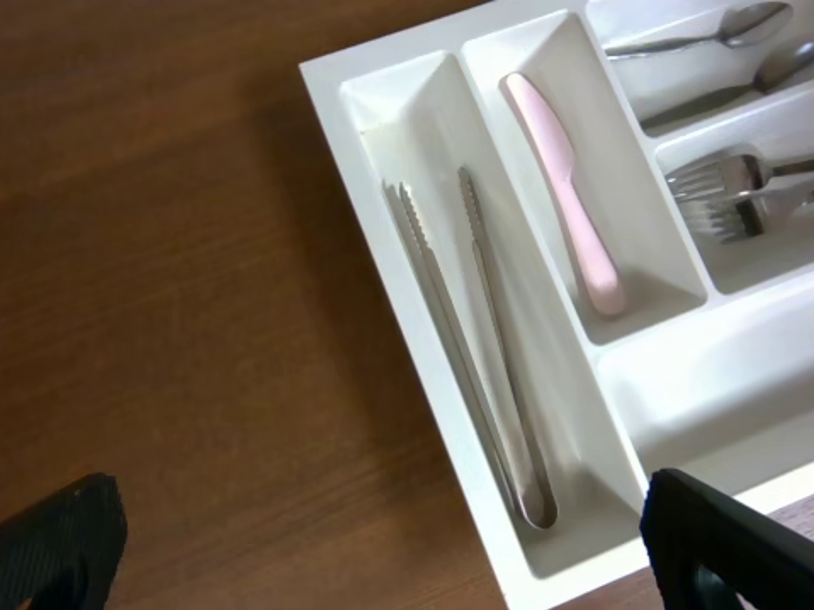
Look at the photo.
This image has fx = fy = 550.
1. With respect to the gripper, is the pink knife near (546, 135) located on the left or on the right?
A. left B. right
B
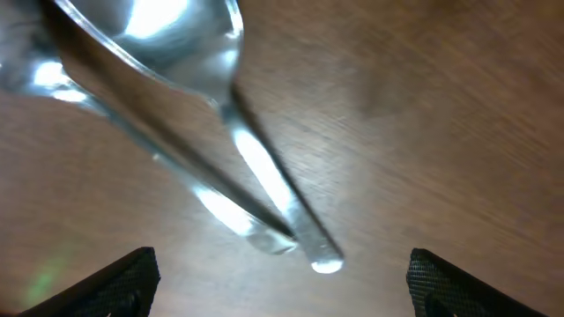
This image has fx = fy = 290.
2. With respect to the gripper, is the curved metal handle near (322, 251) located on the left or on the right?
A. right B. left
A
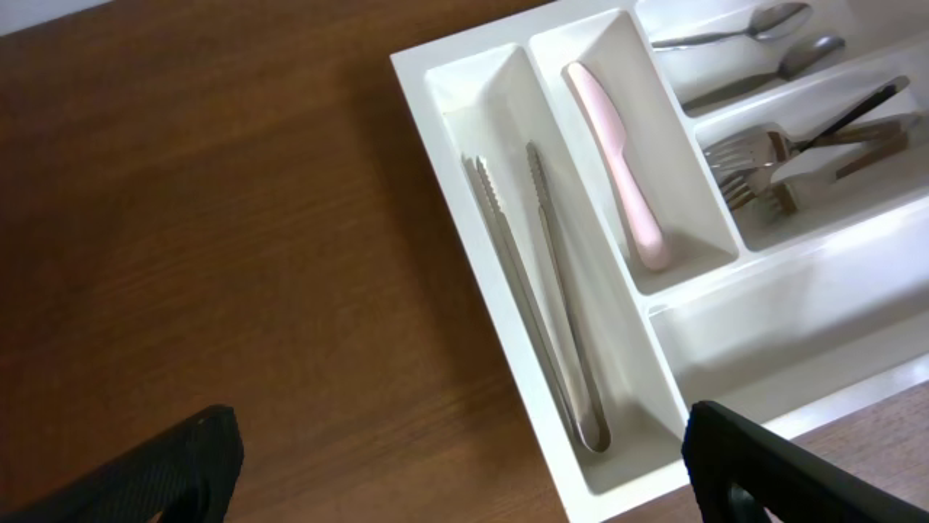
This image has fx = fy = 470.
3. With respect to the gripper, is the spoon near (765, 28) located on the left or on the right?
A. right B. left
A
